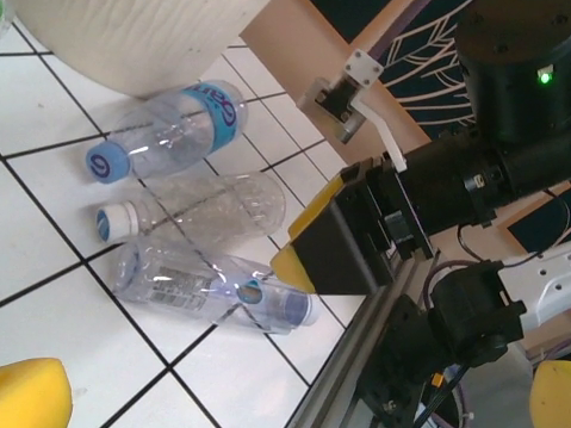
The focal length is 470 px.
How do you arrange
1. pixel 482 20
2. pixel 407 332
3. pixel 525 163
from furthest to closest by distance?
1. pixel 407 332
2. pixel 525 163
3. pixel 482 20

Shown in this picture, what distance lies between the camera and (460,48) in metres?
0.227

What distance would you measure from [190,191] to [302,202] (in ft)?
0.576

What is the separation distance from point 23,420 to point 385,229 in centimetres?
21.5

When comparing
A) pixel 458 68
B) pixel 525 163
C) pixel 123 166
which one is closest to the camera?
pixel 525 163

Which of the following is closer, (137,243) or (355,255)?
(355,255)

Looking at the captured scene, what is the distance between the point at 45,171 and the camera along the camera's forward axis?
37.2 centimetres

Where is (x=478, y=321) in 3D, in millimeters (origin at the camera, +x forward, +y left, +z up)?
(439, -182, -101)

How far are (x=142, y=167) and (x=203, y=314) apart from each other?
14.6 centimetres

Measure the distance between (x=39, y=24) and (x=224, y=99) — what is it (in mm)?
184

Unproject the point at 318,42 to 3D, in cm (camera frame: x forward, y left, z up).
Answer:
(78.6, -5.6, 28.8)

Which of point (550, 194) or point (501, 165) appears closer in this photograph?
point (501, 165)

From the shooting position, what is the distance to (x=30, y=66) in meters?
0.426

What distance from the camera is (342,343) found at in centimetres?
49.1

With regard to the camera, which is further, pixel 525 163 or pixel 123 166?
pixel 123 166

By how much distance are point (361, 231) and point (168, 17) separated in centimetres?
28.5

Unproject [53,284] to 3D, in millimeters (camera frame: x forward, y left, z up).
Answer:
(324, 159, -48)

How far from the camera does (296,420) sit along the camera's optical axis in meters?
0.393

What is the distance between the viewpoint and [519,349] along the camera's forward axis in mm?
778

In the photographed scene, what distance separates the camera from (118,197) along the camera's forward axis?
407 millimetres

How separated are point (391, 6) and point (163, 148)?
1.573 feet

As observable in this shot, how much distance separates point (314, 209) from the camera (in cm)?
36.4

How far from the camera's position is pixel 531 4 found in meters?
0.220
